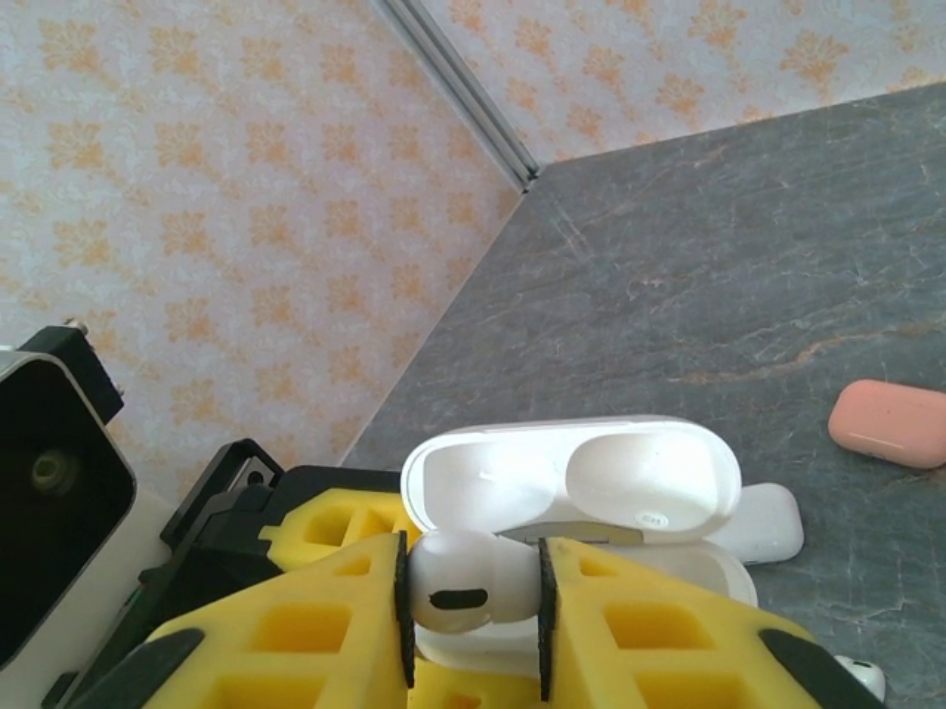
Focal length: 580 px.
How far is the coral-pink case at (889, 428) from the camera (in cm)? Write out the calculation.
Physical size ≈ 4.4 cm
Opposite edges: (883, 460), (898, 385)
Apparent size = √((898 − 883)² + (460 − 385)²) = 76 px
Distance from the camera = focal length × physical size ÷ apparent size = 580 × 4.4 ÷ 76 = 33.6 cm
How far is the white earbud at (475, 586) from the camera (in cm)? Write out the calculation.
Physical size ≈ 1.4 cm
Opposite edges: (475, 532), (475, 629)
Apparent size = 629 − 532 = 97 px
Distance from the camera = focal length × physical size ÷ apparent size = 580 × 1.4 ÷ 97 = 8.4 cm
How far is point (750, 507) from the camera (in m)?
0.33
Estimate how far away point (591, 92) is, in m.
0.71
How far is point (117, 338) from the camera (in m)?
0.61
